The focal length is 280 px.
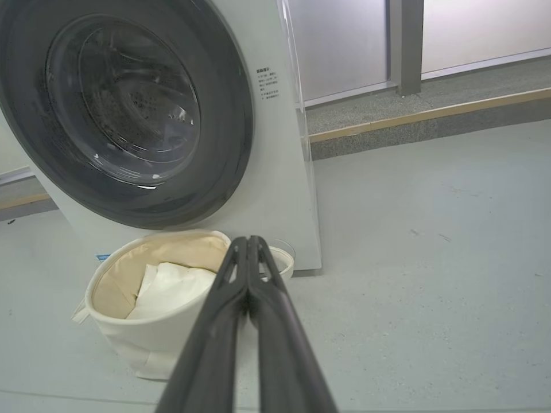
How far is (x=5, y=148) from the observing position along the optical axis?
5.069 ft

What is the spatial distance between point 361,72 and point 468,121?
461 mm

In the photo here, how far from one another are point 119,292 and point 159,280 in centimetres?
8.8

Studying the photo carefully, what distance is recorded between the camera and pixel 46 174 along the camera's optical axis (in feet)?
1.72

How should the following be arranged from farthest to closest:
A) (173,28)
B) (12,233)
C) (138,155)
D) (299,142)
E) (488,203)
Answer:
(12,233) → (488,203) → (138,155) → (299,142) → (173,28)

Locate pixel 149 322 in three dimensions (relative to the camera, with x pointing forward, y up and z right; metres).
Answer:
(0.407, -0.175, -0.190)

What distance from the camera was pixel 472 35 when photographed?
3.799ft

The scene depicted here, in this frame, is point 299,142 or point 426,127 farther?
point 426,127

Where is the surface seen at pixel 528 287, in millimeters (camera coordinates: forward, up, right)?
(570, -157, 487)

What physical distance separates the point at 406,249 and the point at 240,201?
1.395 feet

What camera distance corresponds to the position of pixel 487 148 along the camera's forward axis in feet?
3.28

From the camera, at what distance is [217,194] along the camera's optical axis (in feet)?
1.69

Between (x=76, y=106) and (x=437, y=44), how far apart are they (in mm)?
1322

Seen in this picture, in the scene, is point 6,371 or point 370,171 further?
point 370,171

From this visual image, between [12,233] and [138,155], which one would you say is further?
[12,233]

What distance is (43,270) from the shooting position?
38.14 inches

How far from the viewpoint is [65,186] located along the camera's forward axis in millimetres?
541

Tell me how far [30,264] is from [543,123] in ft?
6.58

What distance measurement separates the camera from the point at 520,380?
44.5 cm

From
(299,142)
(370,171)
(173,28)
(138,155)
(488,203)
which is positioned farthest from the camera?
(370,171)

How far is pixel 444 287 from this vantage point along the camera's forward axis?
0.61m

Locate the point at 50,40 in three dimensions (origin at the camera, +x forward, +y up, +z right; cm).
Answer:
(42.5, 28.0, -37.7)

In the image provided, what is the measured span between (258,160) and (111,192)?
1.044ft
